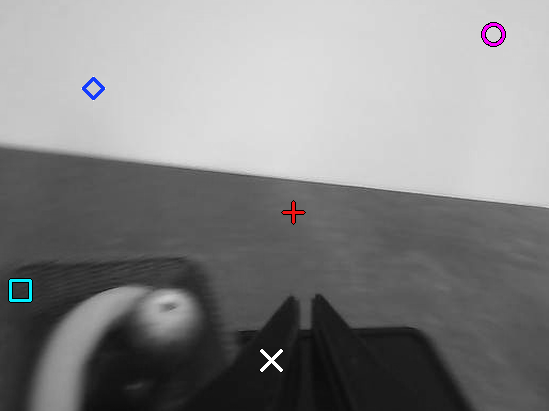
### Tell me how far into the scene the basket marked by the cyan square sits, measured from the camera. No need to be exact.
45 centimetres

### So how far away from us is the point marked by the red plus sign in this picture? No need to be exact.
80 centimetres

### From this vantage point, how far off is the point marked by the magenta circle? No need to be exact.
82 centimetres

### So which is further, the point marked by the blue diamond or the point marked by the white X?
the point marked by the blue diamond

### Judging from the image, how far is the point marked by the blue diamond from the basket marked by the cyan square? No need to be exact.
35 centimetres

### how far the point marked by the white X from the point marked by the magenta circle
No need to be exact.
88 centimetres

